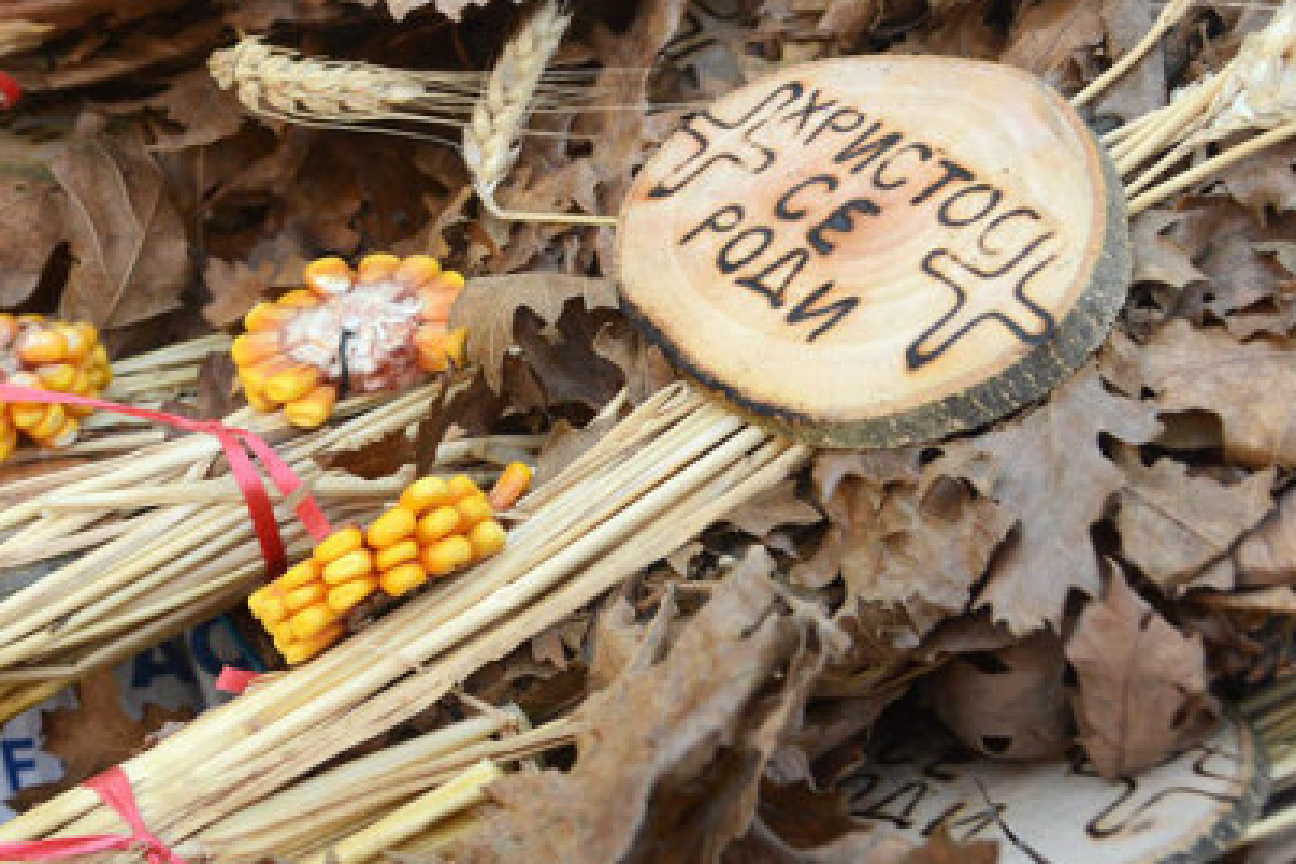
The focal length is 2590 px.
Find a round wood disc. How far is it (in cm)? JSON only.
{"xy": [878, 249], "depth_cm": 45.5}
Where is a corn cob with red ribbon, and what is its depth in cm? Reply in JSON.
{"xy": [385, 559], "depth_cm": 45.5}
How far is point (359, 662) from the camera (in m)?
0.455
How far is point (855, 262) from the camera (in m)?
0.455
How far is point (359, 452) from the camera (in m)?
0.492
